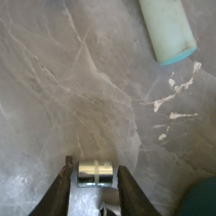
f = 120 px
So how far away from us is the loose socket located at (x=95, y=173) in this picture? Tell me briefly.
The depth of the loose socket located at (x=95, y=173) is 9.0 cm.
